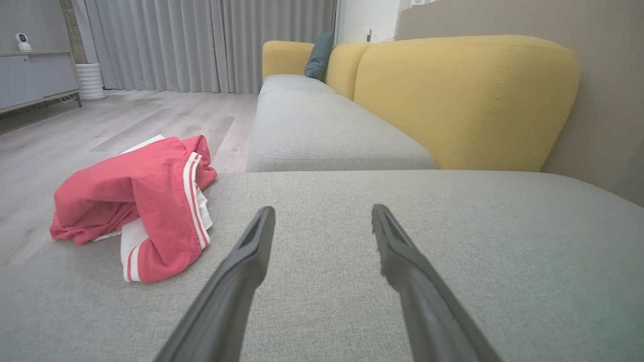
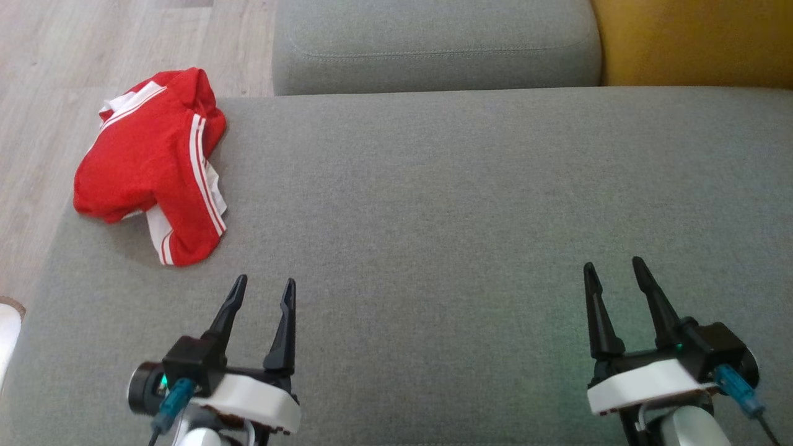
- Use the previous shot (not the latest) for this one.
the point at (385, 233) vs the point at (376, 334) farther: The point at (376, 334)
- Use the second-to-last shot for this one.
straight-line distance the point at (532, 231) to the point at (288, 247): 341 mm
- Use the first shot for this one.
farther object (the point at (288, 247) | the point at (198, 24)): The point at (198, 24)
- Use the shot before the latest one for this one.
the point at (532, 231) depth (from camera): 339 mm
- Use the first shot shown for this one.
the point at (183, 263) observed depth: 243 mm
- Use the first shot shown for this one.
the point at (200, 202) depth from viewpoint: 319 mm
